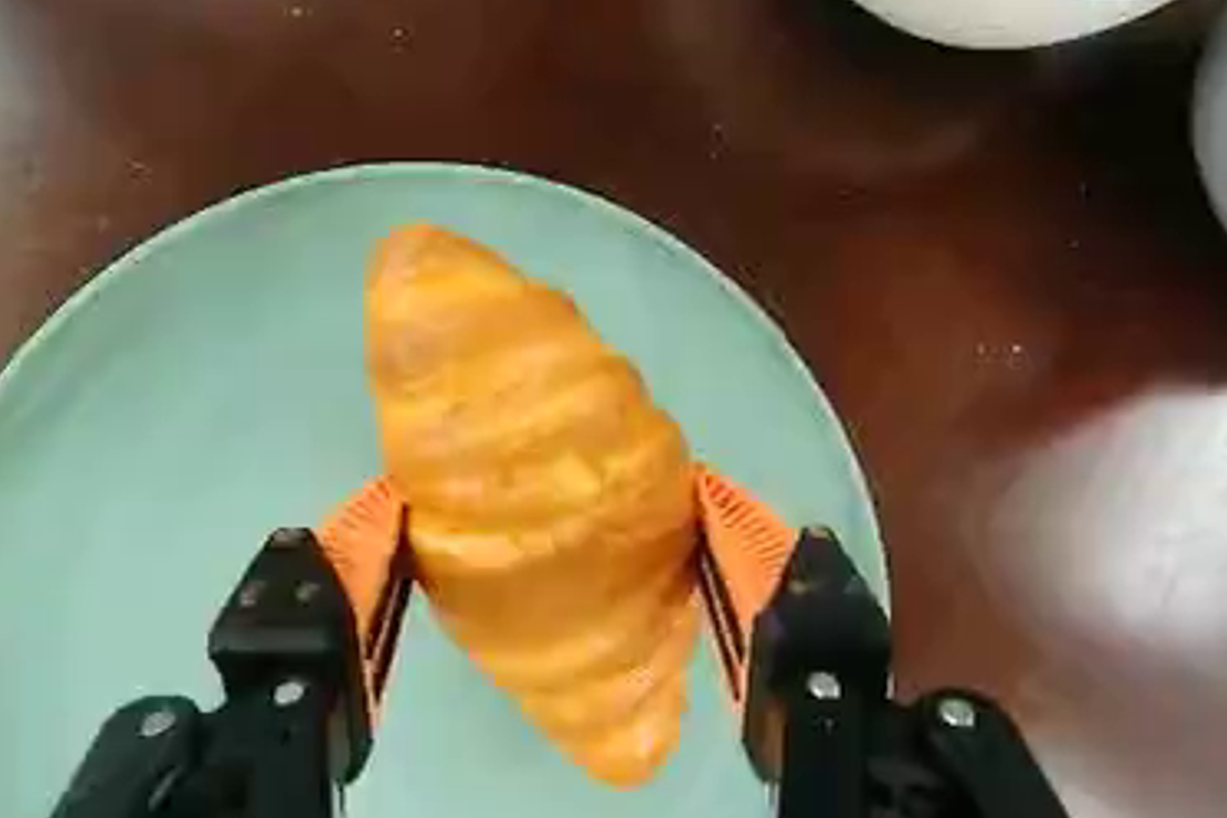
Question: Would the croissant at (539, 493) turn out too wide for fingers spreading to 3 cm? Return a boolean.
Answer: true

Question: Moving the green plate at (94, 542) horizontally to reach the croissant at (539, 493): right or left?
Answer: right

